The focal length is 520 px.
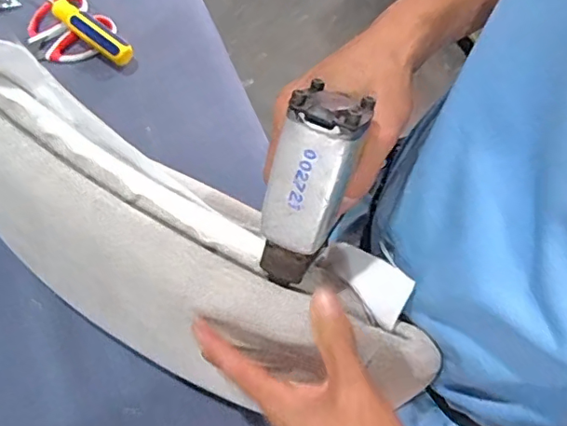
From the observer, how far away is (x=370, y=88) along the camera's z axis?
0.315m

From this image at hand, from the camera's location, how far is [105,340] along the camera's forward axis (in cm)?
49.3

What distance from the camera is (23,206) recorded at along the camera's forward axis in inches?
16.05

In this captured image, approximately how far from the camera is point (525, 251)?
0.270m

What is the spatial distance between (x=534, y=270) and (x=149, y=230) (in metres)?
0.235

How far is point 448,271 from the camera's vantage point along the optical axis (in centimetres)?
32.4

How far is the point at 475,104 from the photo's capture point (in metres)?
0.289

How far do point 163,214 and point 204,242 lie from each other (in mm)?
35

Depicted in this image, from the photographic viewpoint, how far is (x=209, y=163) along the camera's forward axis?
0.623 metres

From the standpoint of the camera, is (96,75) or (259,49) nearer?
(96,75)

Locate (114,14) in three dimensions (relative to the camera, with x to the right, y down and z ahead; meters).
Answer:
(-0.224, -0.262, 0.686)

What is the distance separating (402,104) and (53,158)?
0.244 metres

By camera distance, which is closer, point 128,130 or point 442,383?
point 442,383

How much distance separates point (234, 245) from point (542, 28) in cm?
21.7

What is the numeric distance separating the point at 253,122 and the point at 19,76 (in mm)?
303

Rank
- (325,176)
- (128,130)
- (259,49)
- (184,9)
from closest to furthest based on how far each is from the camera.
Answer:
1. (325,176)
2. (128,130)
3. (184,9)
4. (259,49)

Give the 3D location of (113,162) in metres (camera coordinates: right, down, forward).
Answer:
(-0.123, -0.036, 0.373)

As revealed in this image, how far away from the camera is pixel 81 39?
0.655 meters

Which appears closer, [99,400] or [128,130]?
[99,400]

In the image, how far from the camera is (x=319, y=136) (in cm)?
27.7

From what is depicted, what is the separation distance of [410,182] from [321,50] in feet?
4.662

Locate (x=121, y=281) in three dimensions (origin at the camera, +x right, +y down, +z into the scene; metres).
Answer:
(-0.127, 0.054, 0.404)

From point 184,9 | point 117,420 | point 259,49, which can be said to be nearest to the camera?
point 117,420
